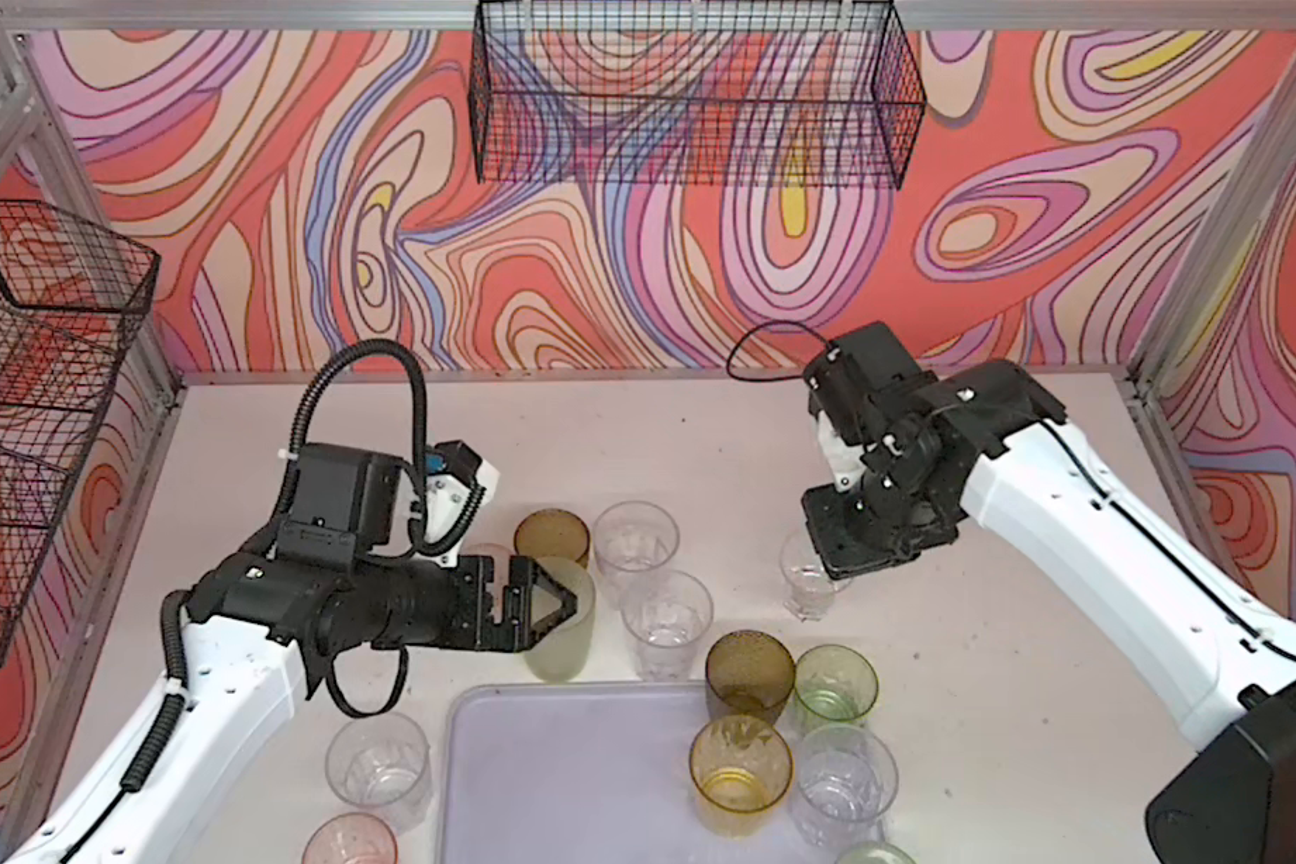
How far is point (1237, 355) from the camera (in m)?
1.113
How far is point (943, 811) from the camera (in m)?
0.909
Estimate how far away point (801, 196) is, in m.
1.097
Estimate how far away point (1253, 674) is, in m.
0.475
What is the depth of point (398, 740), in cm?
87.8
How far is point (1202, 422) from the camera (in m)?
1.183
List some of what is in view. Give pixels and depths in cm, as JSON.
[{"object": "yellow smooth cup", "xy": [739, 767], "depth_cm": 91.6}, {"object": "pink cup", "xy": [351, 863], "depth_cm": 86.0}, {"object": "lavender plastic tray", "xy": [576, 854], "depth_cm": 87.0}]
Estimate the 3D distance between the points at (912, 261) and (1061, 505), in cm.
67.9
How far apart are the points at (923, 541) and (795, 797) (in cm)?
23.0
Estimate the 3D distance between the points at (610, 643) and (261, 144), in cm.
60.8
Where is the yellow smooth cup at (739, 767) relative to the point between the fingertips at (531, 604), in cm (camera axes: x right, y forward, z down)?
17.6, 11.2, 15.9
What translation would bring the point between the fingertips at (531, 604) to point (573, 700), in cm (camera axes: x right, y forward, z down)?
2.7, 15.5, 10.8
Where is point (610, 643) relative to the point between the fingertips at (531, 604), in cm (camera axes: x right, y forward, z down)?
6.1, 18.8, 6.1
